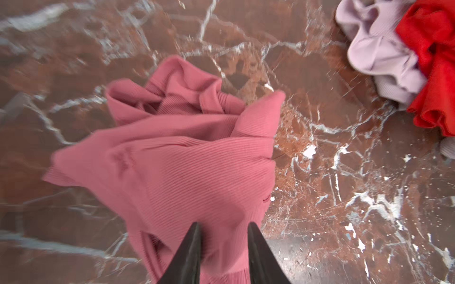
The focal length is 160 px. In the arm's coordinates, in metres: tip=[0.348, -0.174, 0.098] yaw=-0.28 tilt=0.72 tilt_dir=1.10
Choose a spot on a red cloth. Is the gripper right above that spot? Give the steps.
Red cloth: at (190, 179)
Going straight down, the gripper lands at: (212, 209)
Gap right in the picture ~ -0.021 m
Gap up in the picture ~ 0.030 m
Picture right, in the arm's axes = (cos(yaw), sin(yaw)) = (cos(-0.28), sin(-0.28)) = (0.961, -0.276)
Picture up, in the arm's axes = (-sin(yaw), cos(yaw)) = (0.276, 0.961)
Move = gap right * picture right + gap up * picture up = -0.021 * (0.961, -0.276) + 0.030 * (0.276, 0.961) = (-0.012, 0.035) m
Goal = tip + move = (0.348, -0.174) + (-0.012, 0.035) = (0.336, -0.139) m
Distance to move = sqrt((-0.012)**2 + 0.035**2) = 0.037 m
Lined up (within 0.02 m)? 0.037 >= 0.02, so no
